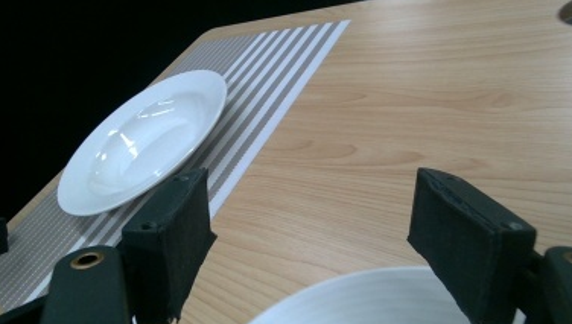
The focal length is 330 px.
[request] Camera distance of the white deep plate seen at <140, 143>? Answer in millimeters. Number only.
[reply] 400
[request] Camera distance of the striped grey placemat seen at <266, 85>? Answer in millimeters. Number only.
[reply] 379
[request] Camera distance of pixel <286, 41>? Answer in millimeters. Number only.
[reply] 435
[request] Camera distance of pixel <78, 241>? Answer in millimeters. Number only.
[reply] 340
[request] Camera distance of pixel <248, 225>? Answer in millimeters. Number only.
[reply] 249
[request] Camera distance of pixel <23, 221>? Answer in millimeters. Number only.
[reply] 426
